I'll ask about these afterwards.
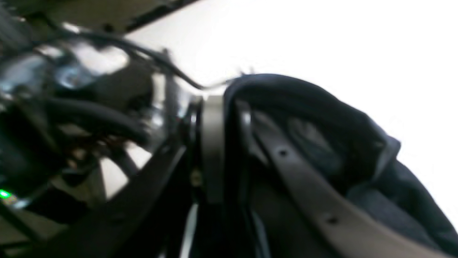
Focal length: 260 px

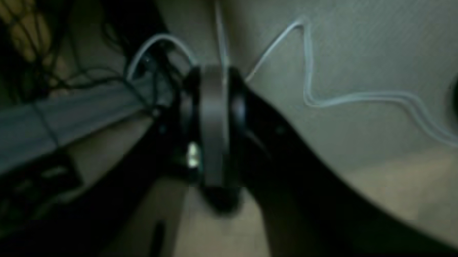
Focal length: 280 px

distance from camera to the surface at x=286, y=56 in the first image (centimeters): 35
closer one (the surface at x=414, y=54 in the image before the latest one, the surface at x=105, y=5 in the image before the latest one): surface at x=414, y=54 in the image before the latest one
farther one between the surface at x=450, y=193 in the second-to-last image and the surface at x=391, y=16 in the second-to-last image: surface at x=391, y=16 in the second-to-last image
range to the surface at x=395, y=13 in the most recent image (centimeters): 28
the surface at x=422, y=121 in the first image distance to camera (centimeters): 27
